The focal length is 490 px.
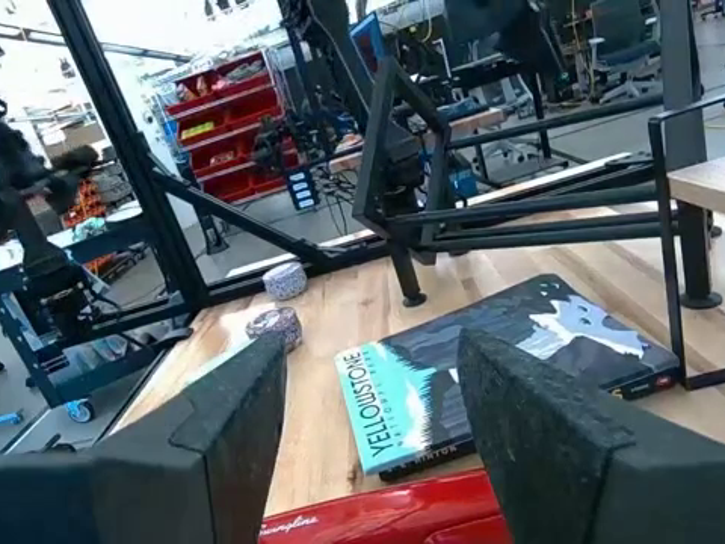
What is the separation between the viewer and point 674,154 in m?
0.331

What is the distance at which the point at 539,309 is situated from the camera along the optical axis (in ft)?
1.393

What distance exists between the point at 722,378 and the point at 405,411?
0.687 ft

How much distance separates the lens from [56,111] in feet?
14.035

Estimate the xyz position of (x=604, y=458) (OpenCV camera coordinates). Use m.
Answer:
(0.030, 0.023, 0.062)

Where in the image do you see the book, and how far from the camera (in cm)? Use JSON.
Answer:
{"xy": [428, 381], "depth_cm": 38.2}

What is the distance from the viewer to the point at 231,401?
0.069m

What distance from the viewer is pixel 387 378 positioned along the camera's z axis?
40.1cm

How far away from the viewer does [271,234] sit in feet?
2.487

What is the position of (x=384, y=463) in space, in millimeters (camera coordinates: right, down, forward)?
(13, 123, 315)

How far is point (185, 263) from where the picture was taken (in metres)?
0.782

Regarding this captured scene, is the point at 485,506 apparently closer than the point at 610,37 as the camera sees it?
Yes

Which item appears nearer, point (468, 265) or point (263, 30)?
point (468, 265)

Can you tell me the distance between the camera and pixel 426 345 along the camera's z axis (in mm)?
428

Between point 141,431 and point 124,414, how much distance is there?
1.824 feet

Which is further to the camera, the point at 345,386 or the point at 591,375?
the point at 345,386

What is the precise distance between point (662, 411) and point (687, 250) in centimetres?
14.1

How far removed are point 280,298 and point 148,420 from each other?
2.164ft
